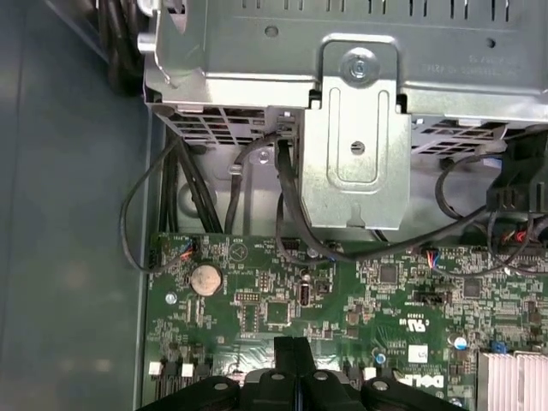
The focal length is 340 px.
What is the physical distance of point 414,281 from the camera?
23.0 cm

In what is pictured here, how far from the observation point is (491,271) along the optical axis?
22.8cm

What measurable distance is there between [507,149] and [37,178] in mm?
224

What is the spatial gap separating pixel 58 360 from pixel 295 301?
5.44 inches

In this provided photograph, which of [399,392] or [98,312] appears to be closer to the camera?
[399,392]

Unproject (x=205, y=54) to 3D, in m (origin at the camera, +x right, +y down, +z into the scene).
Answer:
(-0.030, -0.069, 0.151)

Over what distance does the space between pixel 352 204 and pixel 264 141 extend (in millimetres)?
81

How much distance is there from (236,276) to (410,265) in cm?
11.8

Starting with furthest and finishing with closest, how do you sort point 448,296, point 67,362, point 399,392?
point 448,296
point 67,362
point 399,392

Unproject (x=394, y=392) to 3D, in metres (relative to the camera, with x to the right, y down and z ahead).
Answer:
(0.036, 0.054, 0.099)

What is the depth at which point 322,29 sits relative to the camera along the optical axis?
151 millimetres

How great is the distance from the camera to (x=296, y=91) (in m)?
0.15

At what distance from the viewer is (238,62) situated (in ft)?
0.50

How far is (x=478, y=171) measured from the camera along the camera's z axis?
0.812 feet

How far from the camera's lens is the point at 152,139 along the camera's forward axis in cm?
22.8

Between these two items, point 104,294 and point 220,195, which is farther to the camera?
point 220,195

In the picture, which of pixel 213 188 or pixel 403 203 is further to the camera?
pixel 213 188

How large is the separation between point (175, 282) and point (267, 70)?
0.15 m

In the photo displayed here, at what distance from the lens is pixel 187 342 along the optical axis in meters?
0.23

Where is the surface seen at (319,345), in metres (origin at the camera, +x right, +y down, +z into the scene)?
(0.032, 0.092, 0.228)

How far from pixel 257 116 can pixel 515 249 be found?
0.635ft

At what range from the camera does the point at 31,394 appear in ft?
0.40

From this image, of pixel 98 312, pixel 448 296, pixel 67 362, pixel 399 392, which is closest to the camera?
pixel 399 392
